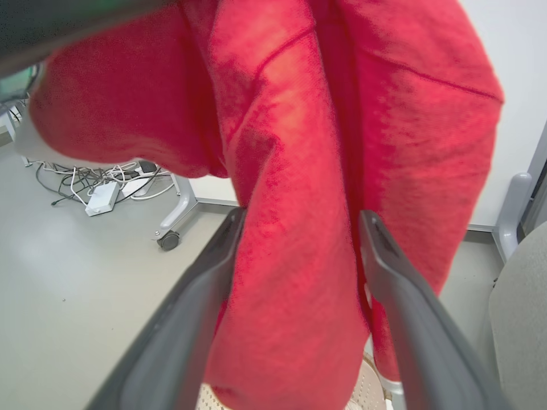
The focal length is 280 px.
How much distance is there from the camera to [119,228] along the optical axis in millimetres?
1074

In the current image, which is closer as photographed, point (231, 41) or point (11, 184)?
point (231, 41)

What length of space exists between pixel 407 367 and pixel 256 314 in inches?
1.84

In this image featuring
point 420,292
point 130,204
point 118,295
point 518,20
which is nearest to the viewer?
point 420,292

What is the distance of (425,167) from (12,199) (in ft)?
6.139

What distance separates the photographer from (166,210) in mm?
1121

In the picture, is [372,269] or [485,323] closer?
[372,269]

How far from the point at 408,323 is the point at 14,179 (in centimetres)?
213.7

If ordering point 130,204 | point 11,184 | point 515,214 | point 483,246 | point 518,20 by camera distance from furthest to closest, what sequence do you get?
1. point 11,184
2. point 130,204
3. point 483,246
4. point 515,214
5. point 518,20

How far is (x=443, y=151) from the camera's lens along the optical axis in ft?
0.280

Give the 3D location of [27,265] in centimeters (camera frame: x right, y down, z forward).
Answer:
(-82.0, 20.1, 98.9)

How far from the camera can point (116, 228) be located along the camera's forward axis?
42.16 inches

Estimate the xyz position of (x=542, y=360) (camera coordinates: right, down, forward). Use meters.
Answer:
(0.302, 0.177, 0.269)

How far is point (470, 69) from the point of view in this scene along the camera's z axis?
2.98 inches

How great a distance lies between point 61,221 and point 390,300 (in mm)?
1404

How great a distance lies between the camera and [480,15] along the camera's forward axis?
437mm

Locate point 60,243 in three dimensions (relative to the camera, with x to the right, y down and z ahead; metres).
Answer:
(-0.758, 0.137, 1.057)

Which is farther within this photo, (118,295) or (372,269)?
(118,295)

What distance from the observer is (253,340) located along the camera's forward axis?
93 millimetres

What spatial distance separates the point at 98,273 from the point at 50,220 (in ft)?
1.650

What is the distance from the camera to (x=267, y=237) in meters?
0.085

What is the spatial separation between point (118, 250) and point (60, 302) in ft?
0.687

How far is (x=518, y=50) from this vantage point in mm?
442
